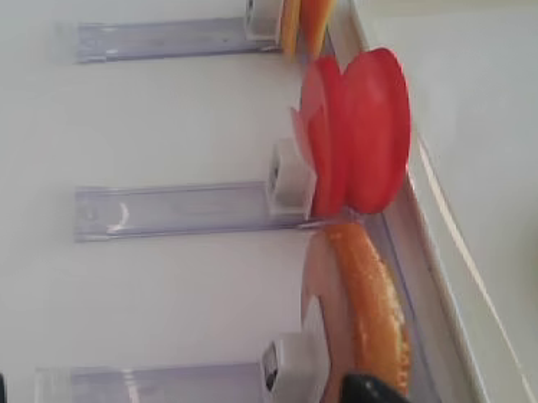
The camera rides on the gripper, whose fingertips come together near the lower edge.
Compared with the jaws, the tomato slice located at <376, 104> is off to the right.
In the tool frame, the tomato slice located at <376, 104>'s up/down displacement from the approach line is 0.3 inches up.
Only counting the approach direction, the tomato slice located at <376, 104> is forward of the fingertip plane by 8.9 inches.
